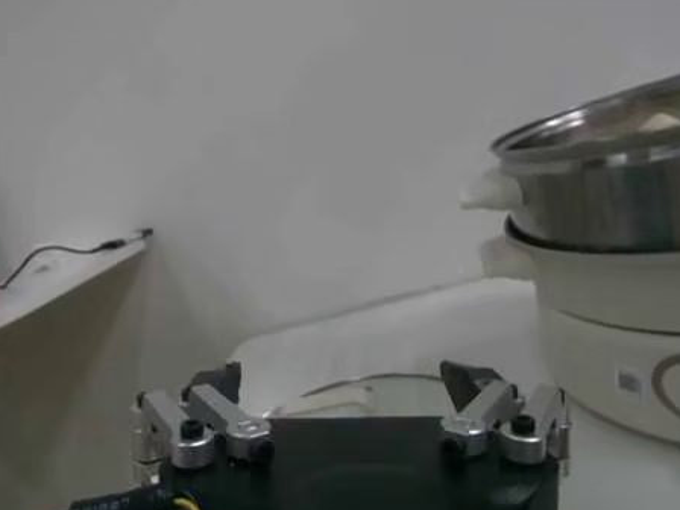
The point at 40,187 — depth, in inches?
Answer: Approximately 31.5in.
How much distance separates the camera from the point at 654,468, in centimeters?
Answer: Estimated at 33.4cm.
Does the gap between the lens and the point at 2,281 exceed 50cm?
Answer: Yes
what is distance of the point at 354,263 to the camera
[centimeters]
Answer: Around 77.5cm.
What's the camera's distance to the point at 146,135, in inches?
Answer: Depth: 30.0in.
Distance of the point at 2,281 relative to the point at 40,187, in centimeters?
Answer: Straight line: 19.3cm.
